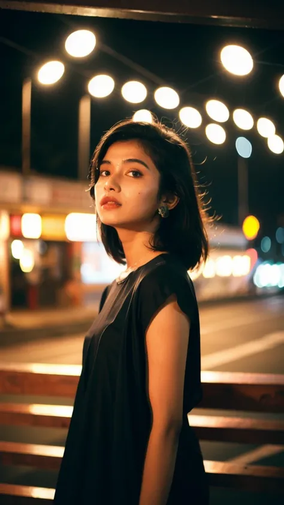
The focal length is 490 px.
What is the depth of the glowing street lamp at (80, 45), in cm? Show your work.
Edge pixels: (64, 43), (96, 43)
Physical span: about 30.4 cm
Apparent span = 96 - 64 = 32 px
Depth = focal length * physical span / apparent span = 490 * 30.4 / 32 = 465.5 cm
